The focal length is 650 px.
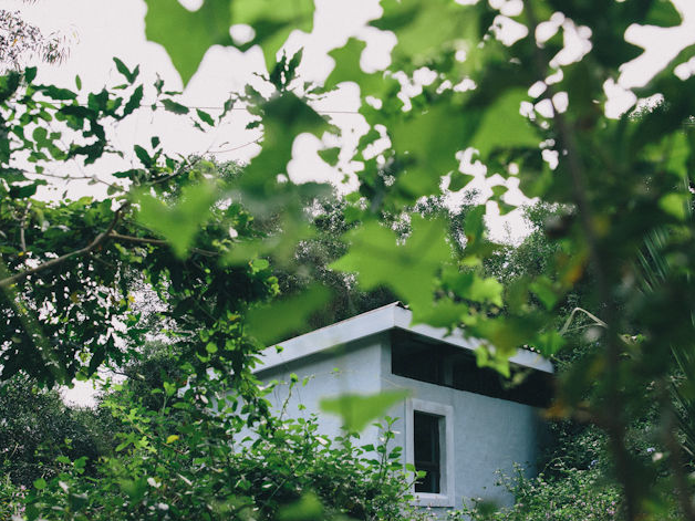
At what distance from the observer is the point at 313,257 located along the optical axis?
1645cm

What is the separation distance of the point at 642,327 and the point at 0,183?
225 centimetres

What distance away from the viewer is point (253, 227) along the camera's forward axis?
2819 mm

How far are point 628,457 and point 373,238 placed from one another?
218 mm

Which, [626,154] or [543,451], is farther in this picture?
[543,451]

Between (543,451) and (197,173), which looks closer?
(197,173)

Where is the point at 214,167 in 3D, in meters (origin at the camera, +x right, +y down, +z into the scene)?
(-0.54, -0.38, 2.66)

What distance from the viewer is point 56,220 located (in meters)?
2.48

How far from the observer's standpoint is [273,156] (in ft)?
1.38

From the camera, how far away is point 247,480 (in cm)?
279

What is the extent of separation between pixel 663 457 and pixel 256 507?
7.54 feet

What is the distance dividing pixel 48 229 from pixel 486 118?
7.36 feet

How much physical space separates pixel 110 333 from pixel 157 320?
25.7 inches

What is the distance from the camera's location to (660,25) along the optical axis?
485 mm

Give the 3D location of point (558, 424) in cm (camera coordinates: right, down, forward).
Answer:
(343, 265, 1066)

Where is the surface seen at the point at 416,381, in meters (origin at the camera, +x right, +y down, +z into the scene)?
(1.00, 1.73, 9.49)

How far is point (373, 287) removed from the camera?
0.48m

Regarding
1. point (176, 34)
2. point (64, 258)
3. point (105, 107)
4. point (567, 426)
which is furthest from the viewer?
point (567, 426)

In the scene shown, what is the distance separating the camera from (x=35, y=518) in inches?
94.6

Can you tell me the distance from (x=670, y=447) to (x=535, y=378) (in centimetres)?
1203

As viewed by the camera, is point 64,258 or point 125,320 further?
point 125,320

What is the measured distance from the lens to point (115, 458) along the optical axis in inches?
120

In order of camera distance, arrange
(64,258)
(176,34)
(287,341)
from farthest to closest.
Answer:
1. (287,341)
2. (64,258)
3. (176,34)
